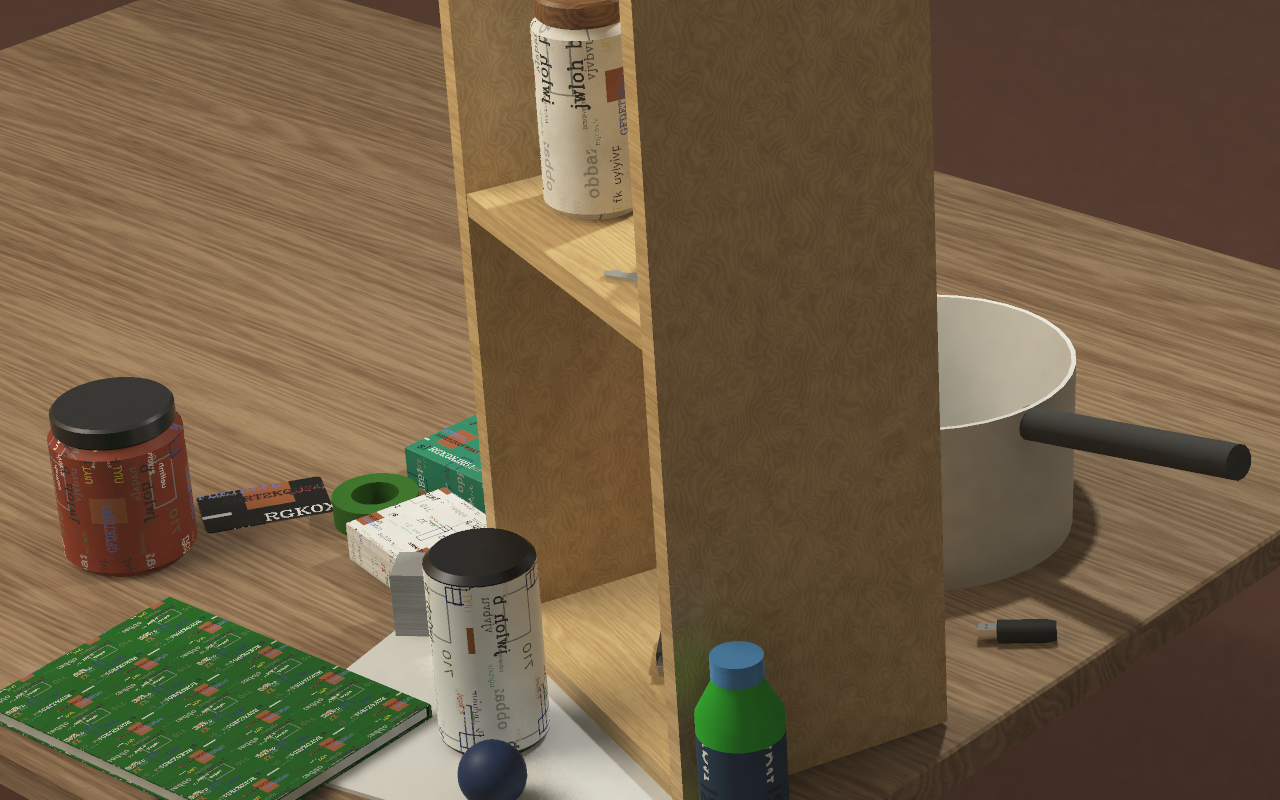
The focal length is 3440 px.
Operator: Say which is nearer to the lens: the bottle at pixel column 740, row 729 or the jar at pixel column 121, row 476.
Robot: the bottle
Operator: Give the depth of the spot at column 919, row 542 relative to the camera. [m]
Robot: 1.96 m
Operator: How far would I have to move to get from the plug at pixel column 1019, row 631 to the jar at pixel column 121, row 476 in a straight line? [m]
Robot: 0.58 m
Operator: Quick sanity check: the spot at column 931, row 507 more than 0.8 m out from the camera?
Robot: yes
Operator: From where the camera sits, does the plug at pixel column 1019, row 631 lie nearer than the spot at column 233, row 149?
Robot: yes
Operator: Is the spot at column 565, row 64 less than 3 m out from the lens?
Robot: yes
Operator: How far into the scene is the spot at column 71, row 236, counting from the camera? [m]
Robot: 2.76 m
Operator: How far is the spot at column 71, row 236 to the bottle at pixel column 740, row 729? [m]
Robot: 1.07 m
